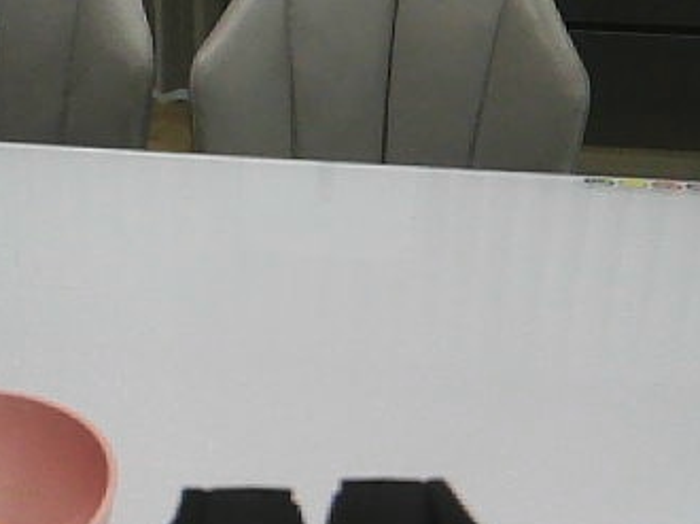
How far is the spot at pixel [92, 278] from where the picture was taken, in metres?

0.650 m

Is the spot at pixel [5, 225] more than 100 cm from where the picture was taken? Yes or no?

no

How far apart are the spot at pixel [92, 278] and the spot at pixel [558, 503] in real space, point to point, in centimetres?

33.0 cm

